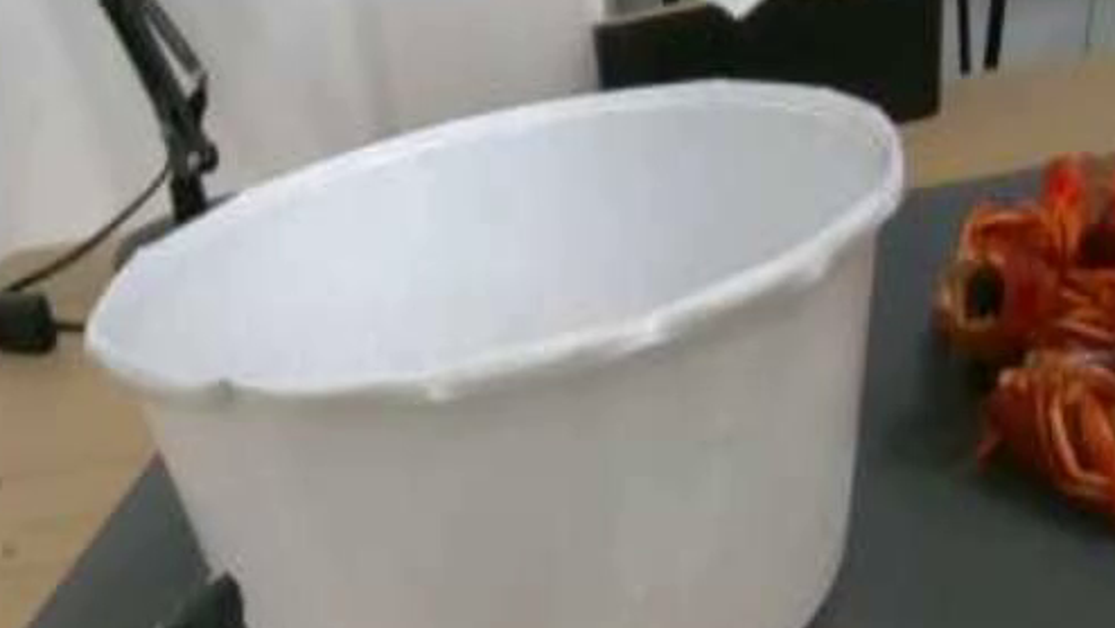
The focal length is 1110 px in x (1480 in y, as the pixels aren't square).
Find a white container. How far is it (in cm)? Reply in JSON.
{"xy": [504, 382], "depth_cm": 22.3}
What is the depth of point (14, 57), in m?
0.846
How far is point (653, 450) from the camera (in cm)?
24.0
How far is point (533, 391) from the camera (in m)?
0.228
